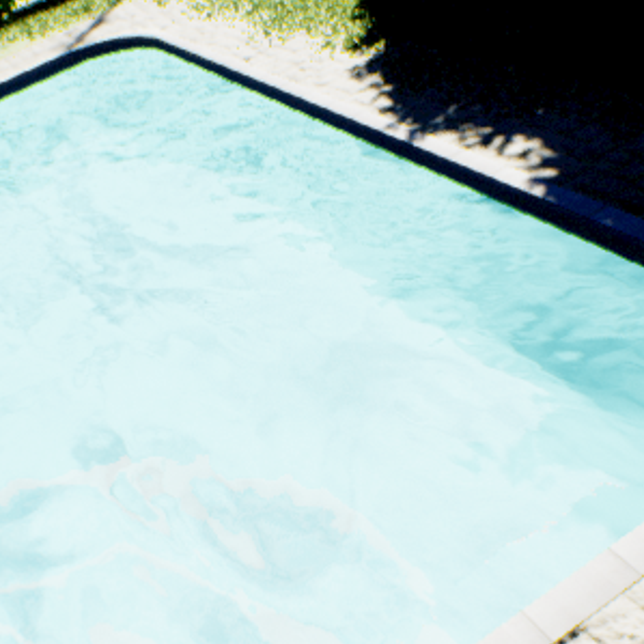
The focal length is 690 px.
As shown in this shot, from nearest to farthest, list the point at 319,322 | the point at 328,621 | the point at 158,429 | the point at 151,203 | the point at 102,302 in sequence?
1. the point at 328,621
2. the point at 158,429
3. the point at 319,322
4. the point at 102,302
5. the point at 151,203

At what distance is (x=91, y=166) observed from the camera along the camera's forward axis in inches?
844

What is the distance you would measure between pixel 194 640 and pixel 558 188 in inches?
272

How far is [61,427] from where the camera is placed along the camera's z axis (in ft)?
37.0

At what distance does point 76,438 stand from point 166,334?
8.92 ft

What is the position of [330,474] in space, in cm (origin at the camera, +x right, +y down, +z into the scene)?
(9, 208, 903)

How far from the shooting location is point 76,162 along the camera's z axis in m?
21.4

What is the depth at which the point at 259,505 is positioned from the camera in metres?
8.88

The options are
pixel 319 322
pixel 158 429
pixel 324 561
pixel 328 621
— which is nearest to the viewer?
pixel 328 621

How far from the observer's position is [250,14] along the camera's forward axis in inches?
724

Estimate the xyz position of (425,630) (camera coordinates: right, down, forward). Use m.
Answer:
(1.03, 3.15, 6.77)

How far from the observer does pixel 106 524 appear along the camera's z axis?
8.67m

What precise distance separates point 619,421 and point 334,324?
4.75m

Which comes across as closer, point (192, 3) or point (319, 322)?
point (319, 322)

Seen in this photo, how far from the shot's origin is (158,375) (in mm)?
11791

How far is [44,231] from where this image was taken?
18350mm

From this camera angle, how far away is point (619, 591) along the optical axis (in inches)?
194

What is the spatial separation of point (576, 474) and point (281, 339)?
17.6 ft

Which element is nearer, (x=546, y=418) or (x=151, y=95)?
(x=546, y=418)

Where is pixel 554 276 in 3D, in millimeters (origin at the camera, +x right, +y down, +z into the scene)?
(3059, -531, 9622)

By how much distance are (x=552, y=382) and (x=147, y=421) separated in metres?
6.11

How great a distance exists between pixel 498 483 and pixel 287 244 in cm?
755

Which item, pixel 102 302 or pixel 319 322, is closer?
pixel 319 322
